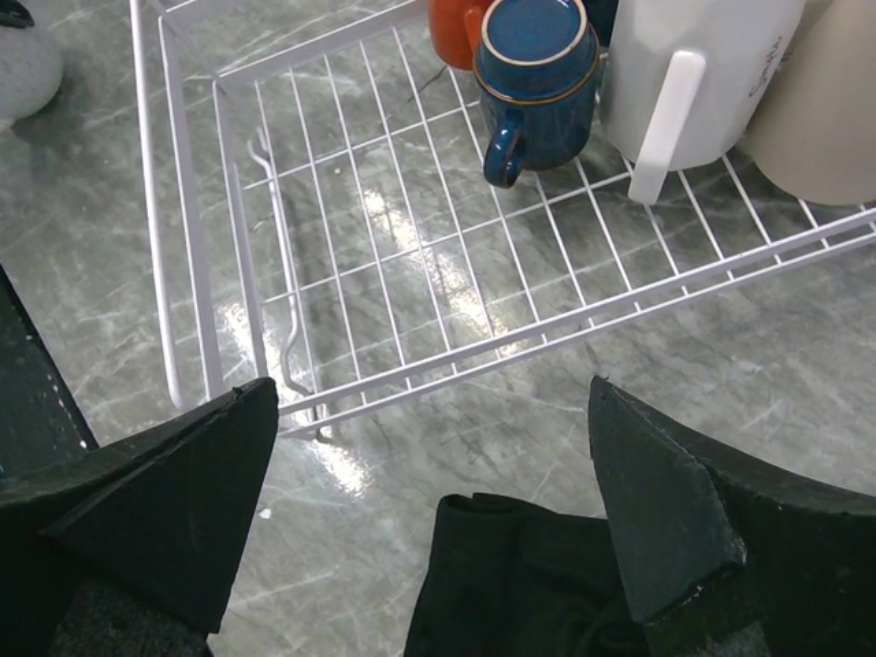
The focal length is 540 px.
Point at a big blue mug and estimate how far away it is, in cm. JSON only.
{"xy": [537, 58], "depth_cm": 24.9}
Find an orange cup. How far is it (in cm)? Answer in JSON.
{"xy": [455, 19], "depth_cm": 31.8}
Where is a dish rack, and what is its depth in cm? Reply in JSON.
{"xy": [463, 277], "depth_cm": 36.0}
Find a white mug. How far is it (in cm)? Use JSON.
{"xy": [691, 62], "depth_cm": 22.9}
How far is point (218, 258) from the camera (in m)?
0.399
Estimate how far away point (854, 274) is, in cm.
31.8
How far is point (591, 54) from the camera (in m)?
0.259
